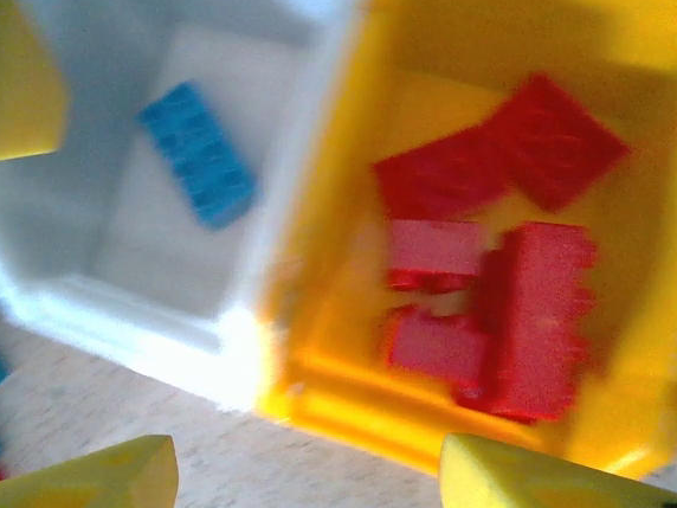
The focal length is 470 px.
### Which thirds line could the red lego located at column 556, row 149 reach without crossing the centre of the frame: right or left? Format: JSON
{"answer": "right"}

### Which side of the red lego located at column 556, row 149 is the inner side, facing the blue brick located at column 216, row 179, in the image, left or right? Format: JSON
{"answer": "left"}

